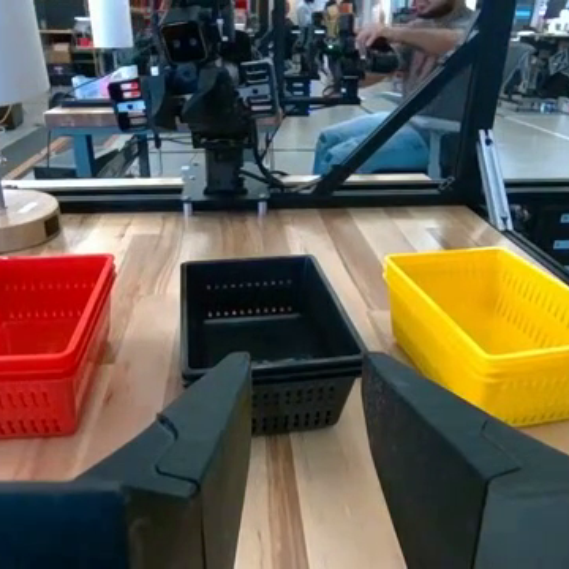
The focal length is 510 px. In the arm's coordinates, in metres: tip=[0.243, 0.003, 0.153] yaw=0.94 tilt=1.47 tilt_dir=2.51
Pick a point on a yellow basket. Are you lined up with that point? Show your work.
Yellow basket: at (546, 353)
Spot straight below the gripper: below the image
Error right in the image ≈ 0.158 m
Error up in the image ≈ 0.171 m
Image right, in the arm's axes = (cos(yaw), sin(yaw)) = (cos(0.94), sin(0.94)) = (0.590, 0.808)
Image up, in the arm's axes = (-sin(yaw), cos(yaw)) = (-0.808, 0.590)
Move = error right × image right + error up × image up = 0.158 × (0.590, 0.808) + 0.171 × (-0.808, 0.590) = (-0.045, 0.229) m
Target = tip + move = (0.243, 0.003) + (-0.045, 0.229) = (0.198, 0.232) m
Length of the move = √((-0.045)² + 0.229²) = 0.233 m
Lined up (within 0.02 m)? 0.233 ≥ 0.02, so no
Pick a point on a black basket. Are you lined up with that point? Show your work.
Black basket: at (261, 308)
Spot straight below the gripper: below the image
Error right in the image ≈ -0.016 m
Error up in the image ≈ 0.332 m
Image right, in the arm's axes = (cos(yaw), sin(yaw)) = (cos(0.94), sin(0.94)) = (0.590, 0.808)
Image up, in the arm's axes = (-sin(yaw), cos(yaw)) = (-0.808, 0.590)
Move = error right × image right + error up × image up = -0.016 × (0.590, 0.808) + 0.332 × (-0.808, 0.590) = (-0.278, 0.183) m
Target = tip + move = (0.243, 0.003) + (-0.278, 0.183) = (-0.035, 0.186) m
Length of the move = √((-0.278)² + 0.183²) = 0.333 m
Lined up (within 0.02 m)? 0.333 ≥ 0.02, so no
